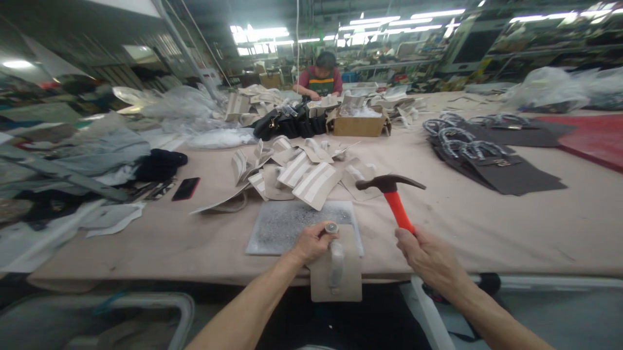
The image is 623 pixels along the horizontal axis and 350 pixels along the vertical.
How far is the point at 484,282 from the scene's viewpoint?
369mm

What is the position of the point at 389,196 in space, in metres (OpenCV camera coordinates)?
(0.153, 0.051, 0.277)

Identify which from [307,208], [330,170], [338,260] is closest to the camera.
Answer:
[338,260]

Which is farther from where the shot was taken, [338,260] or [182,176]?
[182,176]

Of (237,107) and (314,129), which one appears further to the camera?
(237,107)

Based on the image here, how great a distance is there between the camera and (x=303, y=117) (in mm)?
835

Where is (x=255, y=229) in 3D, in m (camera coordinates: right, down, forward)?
(-0.142, 0.211, 0.451)

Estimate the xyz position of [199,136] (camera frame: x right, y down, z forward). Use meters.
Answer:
(-0.669, -0.331, 0.989)

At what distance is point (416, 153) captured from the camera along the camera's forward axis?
2.407ft

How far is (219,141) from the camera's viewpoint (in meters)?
0.926

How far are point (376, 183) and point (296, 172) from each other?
1.116ft

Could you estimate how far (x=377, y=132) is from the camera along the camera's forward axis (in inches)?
33.13

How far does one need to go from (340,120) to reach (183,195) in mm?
881

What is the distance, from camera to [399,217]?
26.9 centimetres

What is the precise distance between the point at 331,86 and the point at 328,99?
0.743 meters

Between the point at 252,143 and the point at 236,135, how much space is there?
138mm

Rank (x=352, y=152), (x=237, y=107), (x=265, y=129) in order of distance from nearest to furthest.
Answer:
(x=352, y=152), (x=265, y=129), (x=237, y=107)

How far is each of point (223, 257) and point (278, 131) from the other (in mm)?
840

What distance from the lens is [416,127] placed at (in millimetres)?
956

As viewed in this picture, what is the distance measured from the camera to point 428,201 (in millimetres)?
504

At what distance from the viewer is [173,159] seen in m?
0.762

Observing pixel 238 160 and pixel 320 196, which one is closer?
pixel 320 196

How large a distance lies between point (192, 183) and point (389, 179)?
763 millimetres
